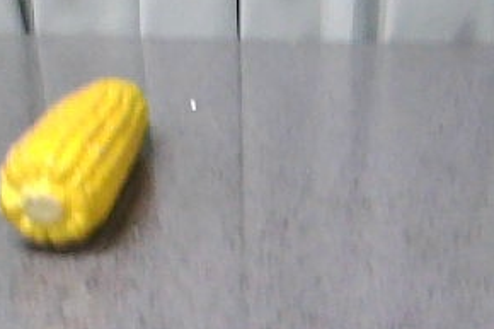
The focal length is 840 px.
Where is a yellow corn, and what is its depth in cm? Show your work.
Position in the image: (65, 173)
Edges: (25, 133), (123, 182)
Apparent size = √((123 - 25)² + (182 - 133)²) = 110 px
True size ≈ 5.0 cm
Distance = focal length × true size / apparent size = 840 × 5.0 / 110 = 38.2 cm
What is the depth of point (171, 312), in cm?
33.4
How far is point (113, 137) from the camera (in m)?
0.41
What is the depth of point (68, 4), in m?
0.77
